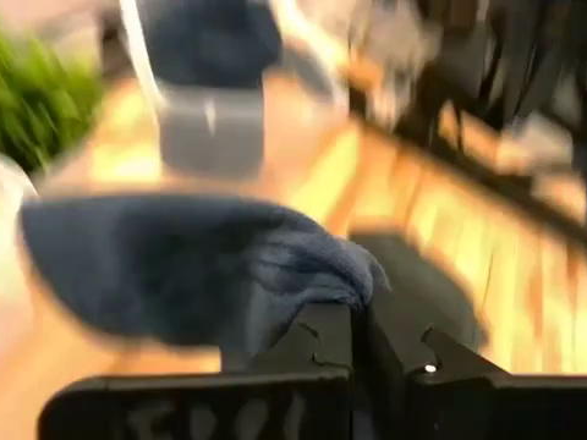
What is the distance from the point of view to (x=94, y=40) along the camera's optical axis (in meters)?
0.536

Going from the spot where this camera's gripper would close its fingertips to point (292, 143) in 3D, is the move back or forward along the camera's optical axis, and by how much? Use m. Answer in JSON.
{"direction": "forward", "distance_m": 0.268}

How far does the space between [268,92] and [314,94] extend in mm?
50

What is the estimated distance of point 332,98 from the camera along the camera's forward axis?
38.8cm

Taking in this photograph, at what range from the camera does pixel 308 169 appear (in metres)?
0.526

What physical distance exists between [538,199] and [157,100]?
23.42 inches

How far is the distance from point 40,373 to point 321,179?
355 mm

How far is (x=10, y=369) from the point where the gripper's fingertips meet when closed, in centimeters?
30.7

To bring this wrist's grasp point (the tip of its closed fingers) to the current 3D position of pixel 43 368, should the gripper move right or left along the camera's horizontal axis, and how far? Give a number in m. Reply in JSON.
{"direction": "left", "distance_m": 0.204}

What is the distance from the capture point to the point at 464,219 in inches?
22.05

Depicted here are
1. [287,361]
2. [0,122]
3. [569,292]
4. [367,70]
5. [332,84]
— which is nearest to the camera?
[287,361]

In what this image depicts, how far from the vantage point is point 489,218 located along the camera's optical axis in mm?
580

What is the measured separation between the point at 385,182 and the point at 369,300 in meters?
0.489

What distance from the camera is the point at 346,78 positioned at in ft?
2.232

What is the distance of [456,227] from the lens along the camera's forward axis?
54.4cm

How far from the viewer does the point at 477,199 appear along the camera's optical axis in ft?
1.962

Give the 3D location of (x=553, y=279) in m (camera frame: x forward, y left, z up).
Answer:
(0.541, -0.374, -0.085)

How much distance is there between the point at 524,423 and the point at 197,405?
0.101ft

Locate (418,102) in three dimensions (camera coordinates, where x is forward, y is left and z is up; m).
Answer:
(0.597, -0.193, 0.181)

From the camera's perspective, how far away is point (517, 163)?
676mm

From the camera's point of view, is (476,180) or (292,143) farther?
(476,180)

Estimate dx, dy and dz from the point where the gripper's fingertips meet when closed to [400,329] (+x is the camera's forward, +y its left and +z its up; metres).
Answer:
(-0.036, -0.002, 0.000)

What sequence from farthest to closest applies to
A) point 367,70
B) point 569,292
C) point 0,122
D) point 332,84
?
point 367,70, point 569,292, point 332,84, point 0,122

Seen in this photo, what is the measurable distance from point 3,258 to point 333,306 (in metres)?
0.365

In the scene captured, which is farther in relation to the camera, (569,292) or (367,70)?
(367,70)

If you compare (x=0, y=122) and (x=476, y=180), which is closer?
(x=0, y=122)

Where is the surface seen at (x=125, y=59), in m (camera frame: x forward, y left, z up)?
(0.531, 0.218, 0.210)
